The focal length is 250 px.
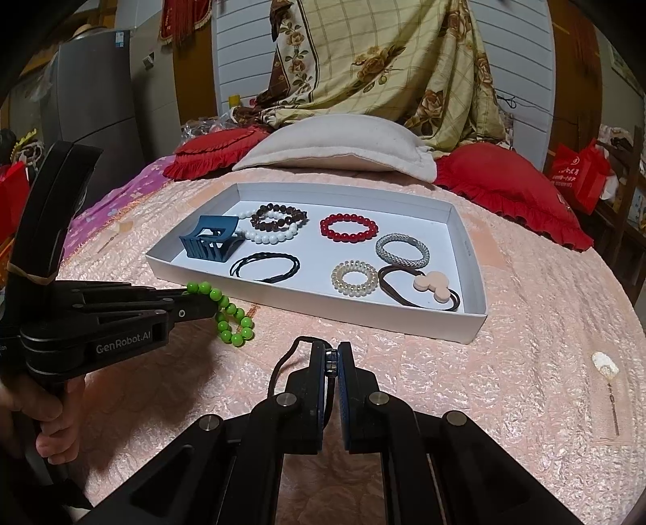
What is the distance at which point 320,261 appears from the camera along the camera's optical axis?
25.4 cm

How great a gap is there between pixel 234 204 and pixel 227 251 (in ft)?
0.484

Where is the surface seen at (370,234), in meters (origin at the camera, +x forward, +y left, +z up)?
(0.278, -0.052, 0.060)

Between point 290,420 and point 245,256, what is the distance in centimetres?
22.1

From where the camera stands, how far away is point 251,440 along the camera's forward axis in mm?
57

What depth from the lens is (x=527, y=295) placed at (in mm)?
211

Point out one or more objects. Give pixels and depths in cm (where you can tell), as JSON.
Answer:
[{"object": "tray", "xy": [307, 299], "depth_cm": 19.0}, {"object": "green bead bracelet", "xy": [232, 318]}]

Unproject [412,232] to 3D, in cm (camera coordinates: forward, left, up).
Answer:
(29.5, -11.0, 6.8)

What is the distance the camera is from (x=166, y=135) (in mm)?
1257

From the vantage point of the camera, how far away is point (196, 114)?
110.0 cm

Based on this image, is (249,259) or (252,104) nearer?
(249,259)

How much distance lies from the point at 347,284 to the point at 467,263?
0.124 m

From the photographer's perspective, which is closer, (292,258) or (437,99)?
(292,258)

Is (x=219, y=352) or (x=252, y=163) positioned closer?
(x=219, y=352)

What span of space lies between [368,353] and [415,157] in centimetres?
37.3

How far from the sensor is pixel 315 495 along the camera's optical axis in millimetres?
103

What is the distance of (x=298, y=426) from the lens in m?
0.067

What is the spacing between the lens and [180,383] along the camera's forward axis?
0.154 meters
